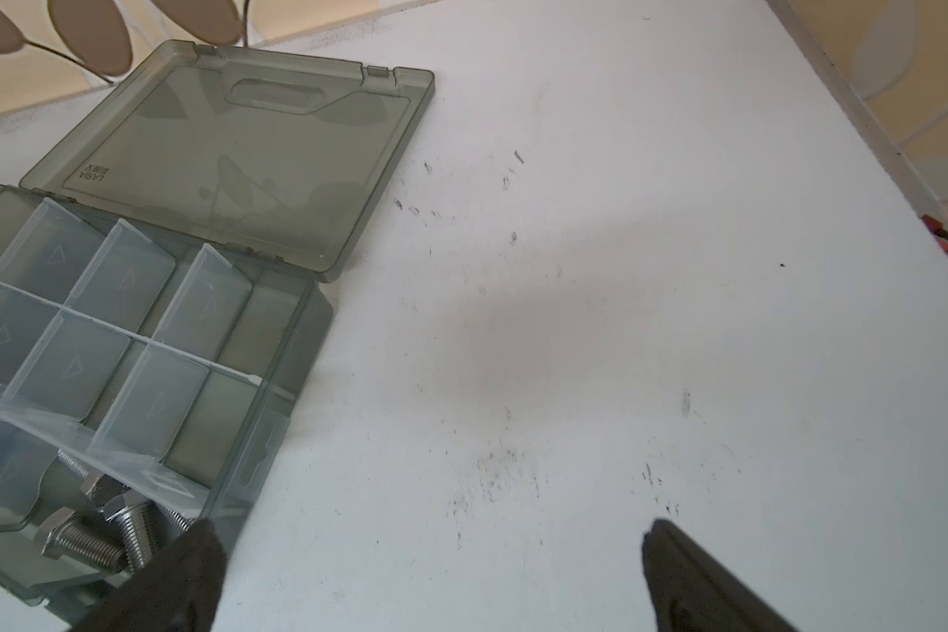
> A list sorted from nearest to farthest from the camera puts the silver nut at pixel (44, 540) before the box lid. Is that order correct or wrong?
correct
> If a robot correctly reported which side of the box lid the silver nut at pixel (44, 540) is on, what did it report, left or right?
left
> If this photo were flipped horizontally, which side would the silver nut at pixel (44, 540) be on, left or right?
right
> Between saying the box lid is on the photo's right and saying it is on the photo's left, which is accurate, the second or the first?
the second
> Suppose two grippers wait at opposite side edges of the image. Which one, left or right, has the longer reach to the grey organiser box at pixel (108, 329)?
right
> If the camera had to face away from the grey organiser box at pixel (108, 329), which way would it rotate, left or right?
right
